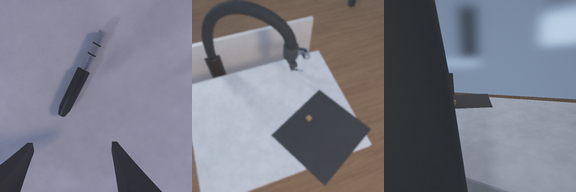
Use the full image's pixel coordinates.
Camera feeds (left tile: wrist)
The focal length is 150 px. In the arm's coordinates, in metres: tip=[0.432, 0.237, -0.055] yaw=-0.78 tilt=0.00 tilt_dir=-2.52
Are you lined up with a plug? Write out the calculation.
Plug: at (80, 75)
Where the gripper would land: (76, 117)
Error right in the picture: about 0.006 m
Error up in the picture: about 0.041 m
Picture right, in the arm's axes = (cos(yaw), sin(yaw)) = (cos(-0.78), sin(-0.78)) = (0.711, -0.703)
Picture up, in the arm's axes = (-sin(yaw), cos(yaw)) = (0.703, 0.711)
Move = error right * picture right + error up * picture up = 0.006 * (0.711, -0.703) + 0.041 * (0.703, 0.711) = (0.033, 0.025) m
Goal = tip + move = (0.432, 0.237) + (0.033, 0.025) = (0.465, 0.262) m
Length of the move = sqrt(0.033^2 + 0.025^2) = 0.041 m
Lined up (within 0.02 m)? 0.041 >= 0.02, so no
